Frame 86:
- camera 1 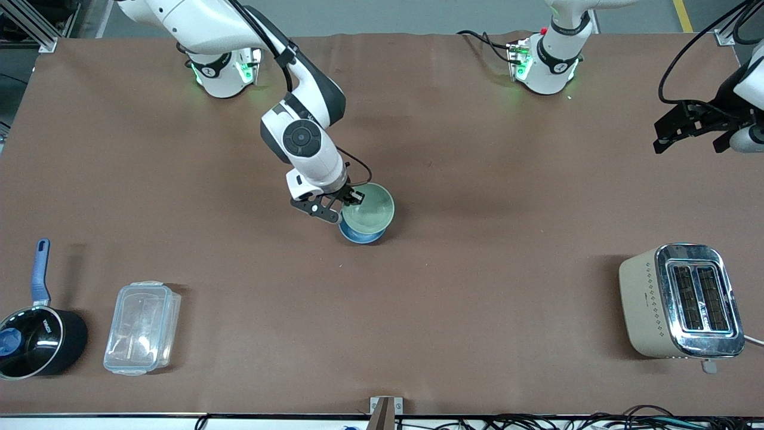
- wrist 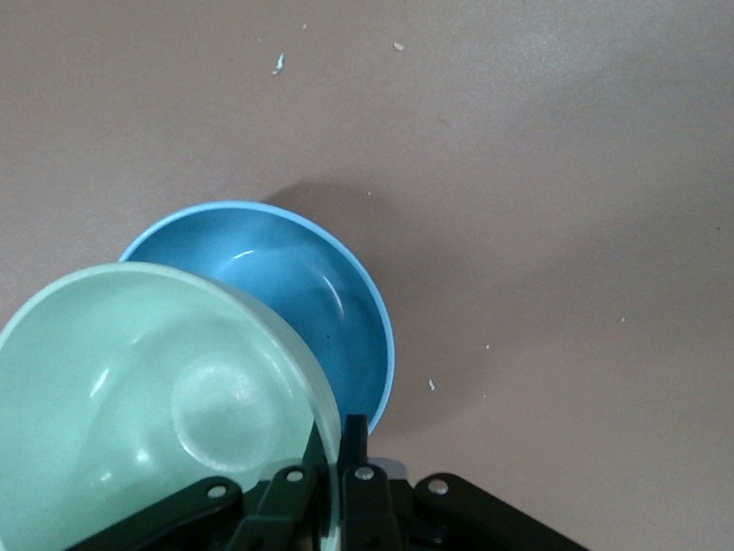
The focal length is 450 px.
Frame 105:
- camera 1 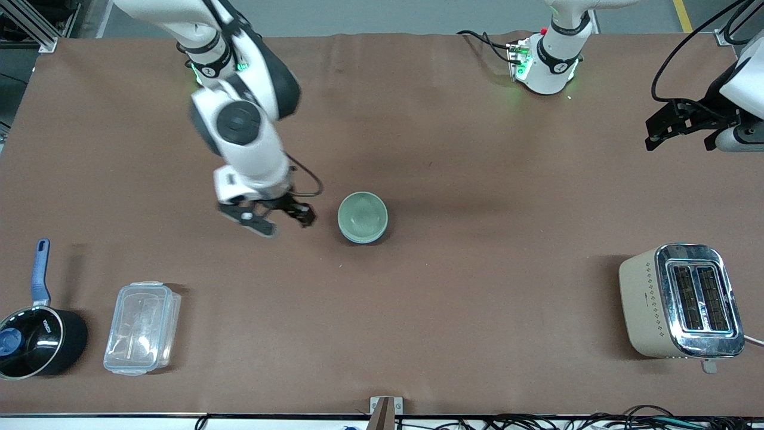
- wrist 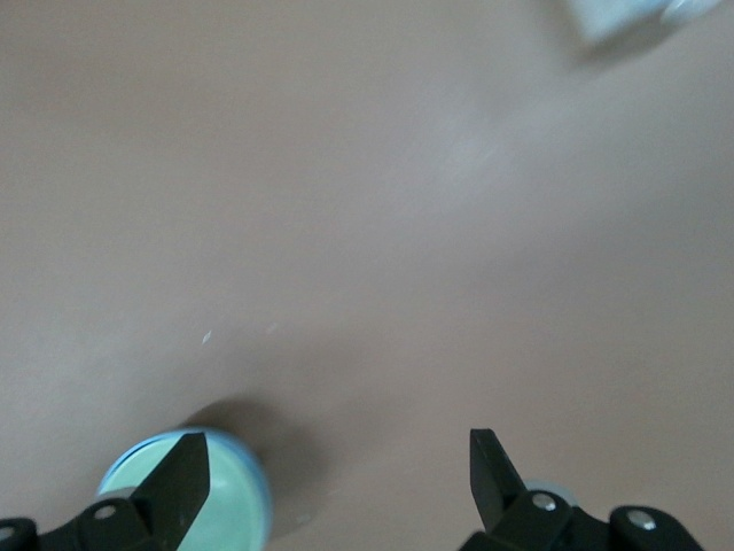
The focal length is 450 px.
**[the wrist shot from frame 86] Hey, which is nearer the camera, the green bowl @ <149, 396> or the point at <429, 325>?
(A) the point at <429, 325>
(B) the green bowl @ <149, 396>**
(B)

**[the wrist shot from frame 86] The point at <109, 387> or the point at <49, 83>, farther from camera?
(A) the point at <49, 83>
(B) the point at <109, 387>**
(A)

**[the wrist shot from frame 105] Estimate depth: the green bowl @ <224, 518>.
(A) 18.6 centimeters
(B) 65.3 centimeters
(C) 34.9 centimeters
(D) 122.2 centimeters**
(C)

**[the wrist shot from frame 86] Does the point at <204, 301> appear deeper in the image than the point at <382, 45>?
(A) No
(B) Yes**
(A)

